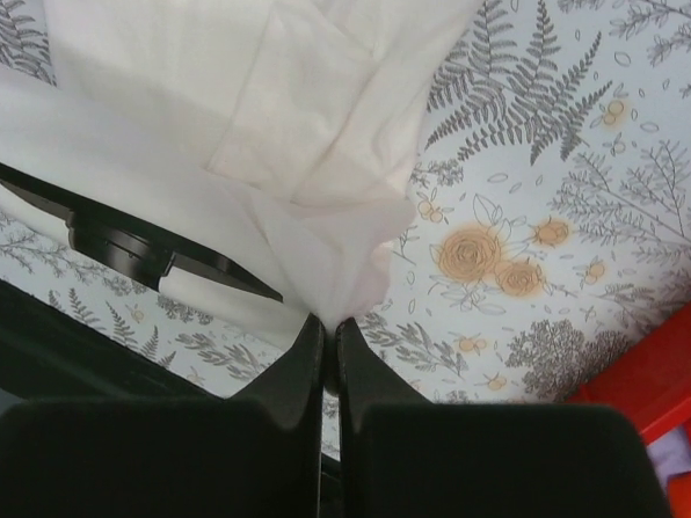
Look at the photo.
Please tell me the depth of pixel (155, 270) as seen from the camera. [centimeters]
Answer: 15.0
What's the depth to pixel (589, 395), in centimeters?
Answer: 34.6
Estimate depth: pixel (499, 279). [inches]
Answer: 12.9
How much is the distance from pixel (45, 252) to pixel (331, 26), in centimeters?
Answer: 27.1
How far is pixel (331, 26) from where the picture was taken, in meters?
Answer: 0.260
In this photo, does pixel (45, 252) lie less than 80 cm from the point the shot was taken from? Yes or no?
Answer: yes
